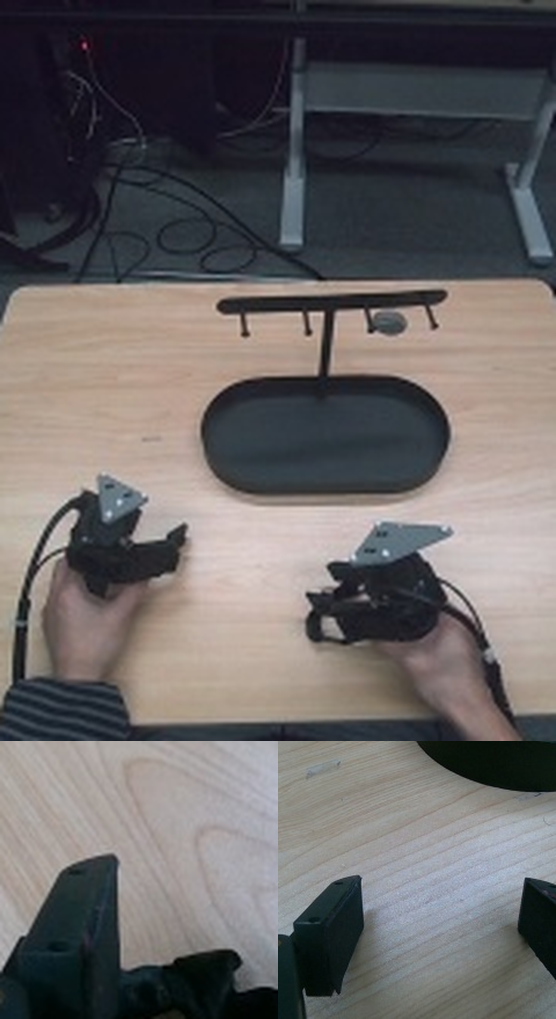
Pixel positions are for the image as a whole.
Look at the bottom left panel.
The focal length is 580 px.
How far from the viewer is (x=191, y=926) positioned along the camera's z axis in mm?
127

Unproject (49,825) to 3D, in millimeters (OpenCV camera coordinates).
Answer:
(-22, -14, 149)

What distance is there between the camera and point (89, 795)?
0.151 m

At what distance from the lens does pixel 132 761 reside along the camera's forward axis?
0.505ft

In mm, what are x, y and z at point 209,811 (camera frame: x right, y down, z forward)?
(17, -17, 141)

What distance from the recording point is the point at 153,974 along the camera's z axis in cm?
11.7

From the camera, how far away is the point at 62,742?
162mm

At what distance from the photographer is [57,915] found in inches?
3.21

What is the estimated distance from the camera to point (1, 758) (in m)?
0.164

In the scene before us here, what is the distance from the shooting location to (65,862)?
142mm

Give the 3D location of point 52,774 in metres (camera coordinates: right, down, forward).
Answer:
(-0.023, -0.028, 0.157)

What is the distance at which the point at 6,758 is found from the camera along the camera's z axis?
0.535 feet
